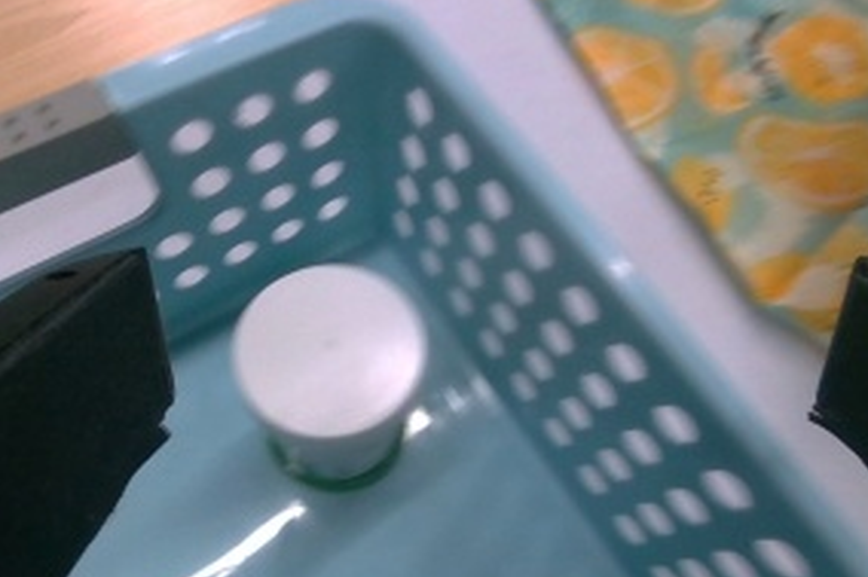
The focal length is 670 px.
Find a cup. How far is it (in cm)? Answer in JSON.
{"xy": [328, 370], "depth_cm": 14.0}
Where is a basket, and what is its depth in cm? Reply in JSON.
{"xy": [536, 349], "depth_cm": 16.2}
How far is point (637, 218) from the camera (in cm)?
23.0
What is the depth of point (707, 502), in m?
0.131
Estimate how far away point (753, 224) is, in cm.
22.4
